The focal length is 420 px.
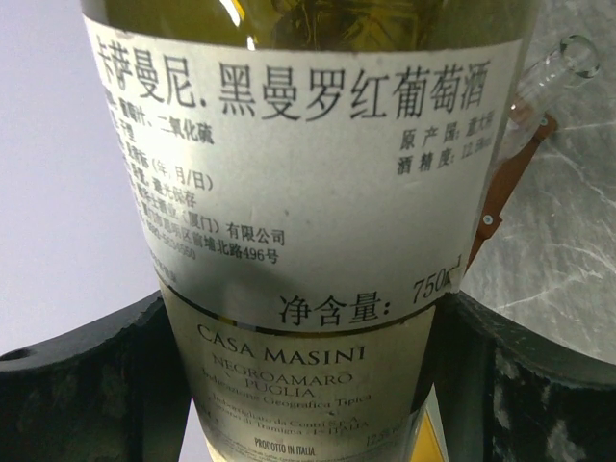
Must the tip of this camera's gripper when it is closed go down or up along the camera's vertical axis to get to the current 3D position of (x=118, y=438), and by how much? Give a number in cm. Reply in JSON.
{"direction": "down", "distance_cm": 2.4}

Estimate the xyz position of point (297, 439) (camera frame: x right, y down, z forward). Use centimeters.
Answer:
(-0.2, 4.6, 9.1)

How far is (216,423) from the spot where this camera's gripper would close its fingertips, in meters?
0.06

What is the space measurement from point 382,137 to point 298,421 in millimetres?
63

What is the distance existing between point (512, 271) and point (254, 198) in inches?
16.24

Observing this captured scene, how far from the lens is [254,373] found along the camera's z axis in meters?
0.08

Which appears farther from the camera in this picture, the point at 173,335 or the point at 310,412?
the point at 173,335

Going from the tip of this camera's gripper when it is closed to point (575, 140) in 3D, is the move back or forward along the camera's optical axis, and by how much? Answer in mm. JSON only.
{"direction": "forward", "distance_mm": 168}

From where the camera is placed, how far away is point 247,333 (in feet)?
0.25

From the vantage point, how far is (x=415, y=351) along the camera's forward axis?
89 millimetres

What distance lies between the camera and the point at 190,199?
6.2 centimetres

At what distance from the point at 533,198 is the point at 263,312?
0.37m

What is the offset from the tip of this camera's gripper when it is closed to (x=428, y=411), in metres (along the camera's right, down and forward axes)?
(0.120, 0.167, 0.267)

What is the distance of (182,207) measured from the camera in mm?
64

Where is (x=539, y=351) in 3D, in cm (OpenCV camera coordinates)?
(4.6, 2.4, 7.9)

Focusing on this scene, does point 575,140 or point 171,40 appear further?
point 575,140

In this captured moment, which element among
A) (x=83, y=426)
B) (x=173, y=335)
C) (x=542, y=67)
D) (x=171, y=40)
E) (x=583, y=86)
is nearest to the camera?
(x=171, y=40)

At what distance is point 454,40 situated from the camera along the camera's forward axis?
5.0cm

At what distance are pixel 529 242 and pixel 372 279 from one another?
0.37m

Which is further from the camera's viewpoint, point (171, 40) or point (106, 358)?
point (106, 358)

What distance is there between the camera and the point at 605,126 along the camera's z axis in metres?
0.29

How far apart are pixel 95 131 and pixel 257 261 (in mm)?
600

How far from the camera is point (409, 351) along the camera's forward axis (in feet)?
0.28

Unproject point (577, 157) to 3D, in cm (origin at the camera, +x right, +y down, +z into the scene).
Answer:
(21.5, -5.9, 31.5)

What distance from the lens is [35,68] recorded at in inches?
21.83

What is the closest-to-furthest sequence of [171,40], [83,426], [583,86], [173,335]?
[171,40] → [83,426] → [173,335] → [583,86]

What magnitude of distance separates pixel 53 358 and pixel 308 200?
0.06 meters
